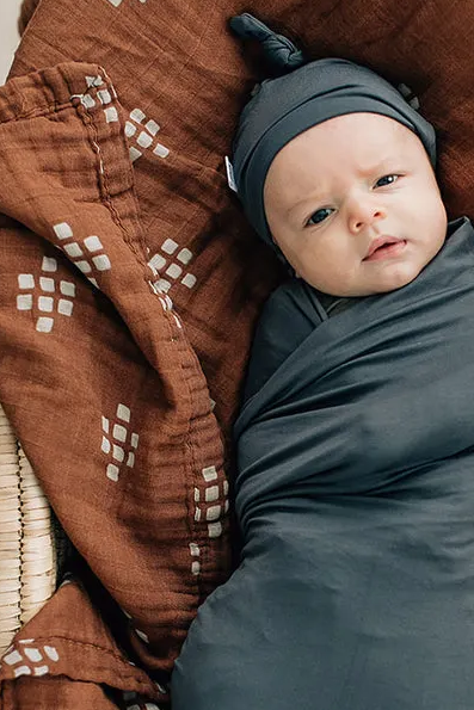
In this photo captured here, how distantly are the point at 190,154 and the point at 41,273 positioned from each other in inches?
7.2

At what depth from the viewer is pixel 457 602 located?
992 mm

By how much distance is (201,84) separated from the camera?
1090 mm

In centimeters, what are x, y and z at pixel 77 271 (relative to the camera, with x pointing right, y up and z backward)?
(-13, 7, -104)

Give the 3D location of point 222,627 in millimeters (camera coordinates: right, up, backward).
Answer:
(-12, -222, -1001)

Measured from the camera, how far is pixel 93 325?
104 cm

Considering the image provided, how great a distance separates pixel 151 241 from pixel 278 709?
41 centimetres

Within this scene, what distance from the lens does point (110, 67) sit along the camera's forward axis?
3.48 feet

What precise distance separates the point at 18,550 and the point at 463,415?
0.38 m

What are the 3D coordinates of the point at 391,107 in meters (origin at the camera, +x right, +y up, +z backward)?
(0.13, 0.21, -1.05)

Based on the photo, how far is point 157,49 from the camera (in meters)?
1.07

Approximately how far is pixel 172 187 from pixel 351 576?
37 cm

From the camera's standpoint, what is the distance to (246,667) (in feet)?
3.22

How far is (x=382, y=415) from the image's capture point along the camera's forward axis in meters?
1.00

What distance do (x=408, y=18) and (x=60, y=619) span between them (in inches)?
22.8

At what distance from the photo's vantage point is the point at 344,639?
38.4 inches

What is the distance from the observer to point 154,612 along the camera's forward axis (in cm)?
104

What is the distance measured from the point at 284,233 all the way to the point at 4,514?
33 cm
